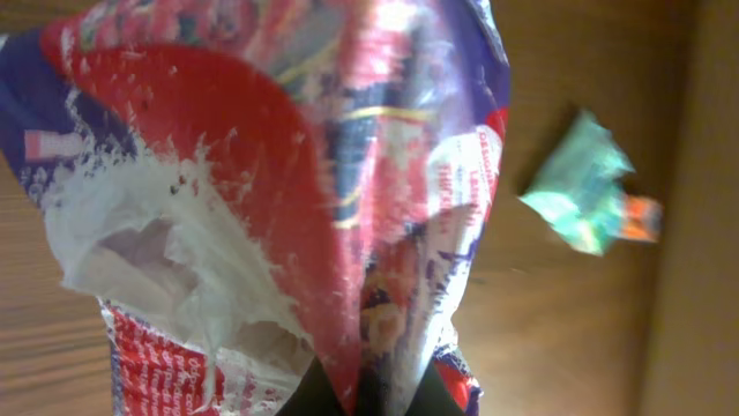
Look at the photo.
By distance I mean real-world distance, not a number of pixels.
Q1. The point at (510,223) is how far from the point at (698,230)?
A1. About 314 millimeters.

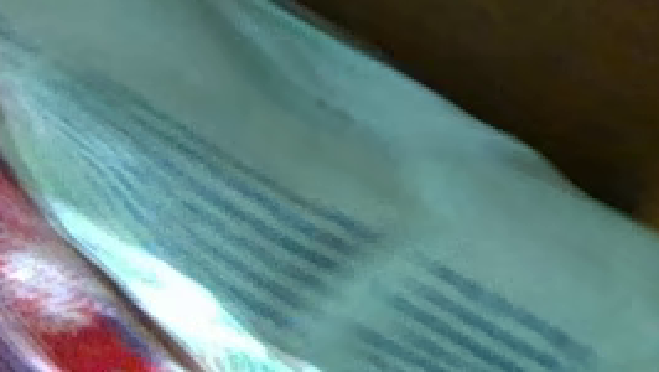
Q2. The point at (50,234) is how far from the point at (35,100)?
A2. About 184 millimeters.

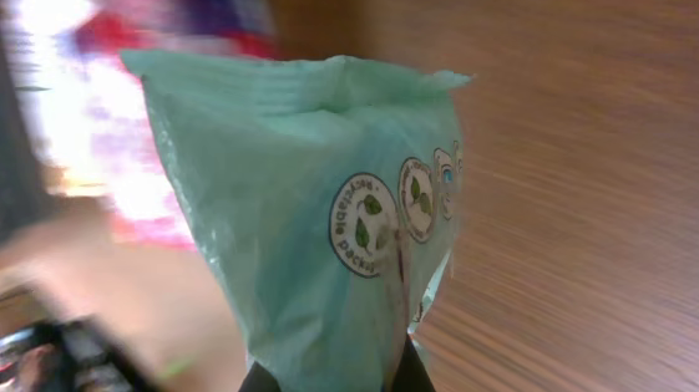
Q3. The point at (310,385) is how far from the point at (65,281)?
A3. About 728 millimeters.

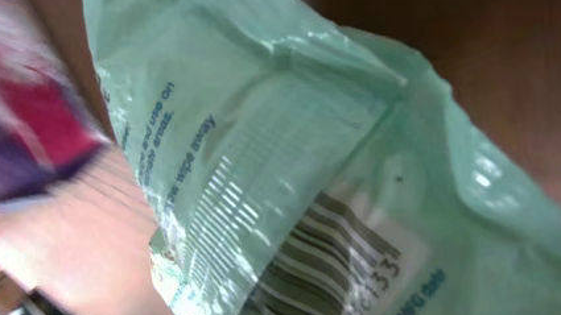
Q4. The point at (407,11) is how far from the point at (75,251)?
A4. About 330 millimeters.

